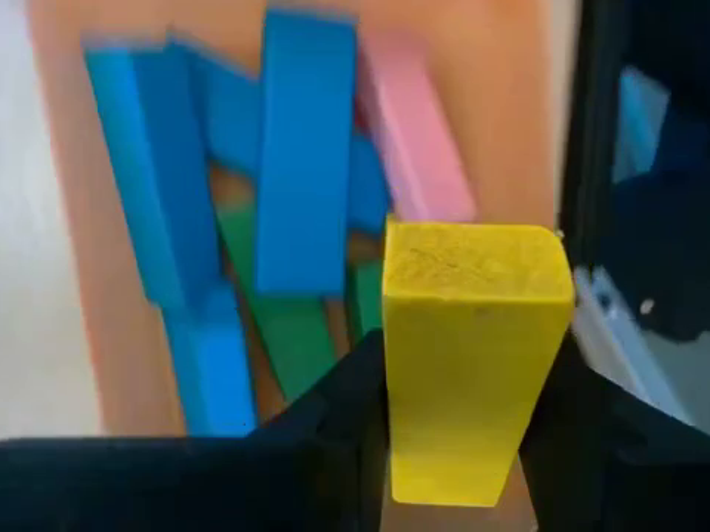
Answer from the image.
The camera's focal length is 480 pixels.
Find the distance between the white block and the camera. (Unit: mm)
I can't tell, because I don't see any white block.
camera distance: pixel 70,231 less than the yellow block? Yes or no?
No.
